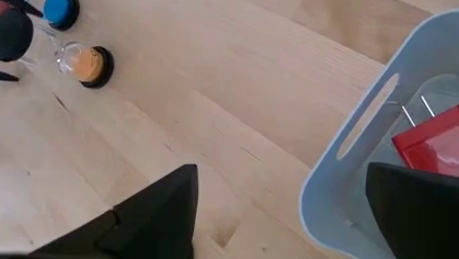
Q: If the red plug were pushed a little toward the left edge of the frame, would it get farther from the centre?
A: no
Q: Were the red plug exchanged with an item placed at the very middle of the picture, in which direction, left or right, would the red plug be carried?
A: left
